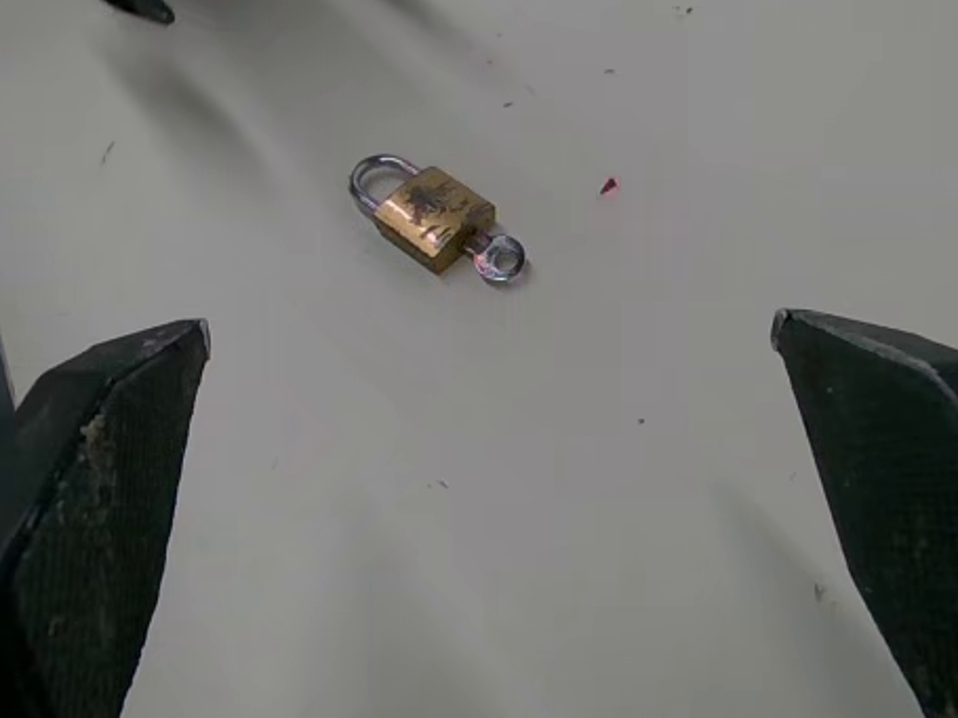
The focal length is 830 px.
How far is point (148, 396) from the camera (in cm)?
8.2
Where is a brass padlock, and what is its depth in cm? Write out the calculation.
Pixel: (430, 215)
Edge pixels: (412, 258), (463, 183)
Apparent span = √((463 − 412)² + (258 − 183)²) = 91 px
Real span ≈ 2.5 cm
Depth = focal length × real span ÷ apparent span = 830 × 2.5 ÷ 91 = 22.8 cm
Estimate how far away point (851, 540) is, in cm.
8.6
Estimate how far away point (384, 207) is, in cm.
21.8
